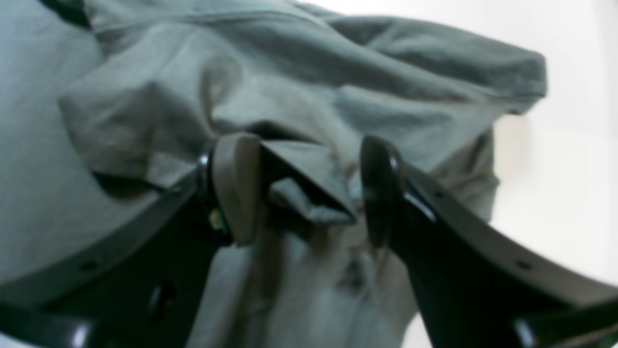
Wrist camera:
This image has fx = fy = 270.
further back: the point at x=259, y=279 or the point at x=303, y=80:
the point at x=303, y=80
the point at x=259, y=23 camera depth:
13.3 centimetres
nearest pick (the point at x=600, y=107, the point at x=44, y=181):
the point at x=44, y=181
